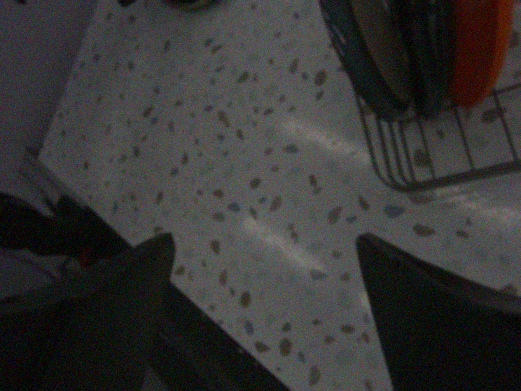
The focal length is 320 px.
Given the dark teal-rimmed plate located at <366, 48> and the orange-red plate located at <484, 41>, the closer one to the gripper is the dark teal-rimmed plate.
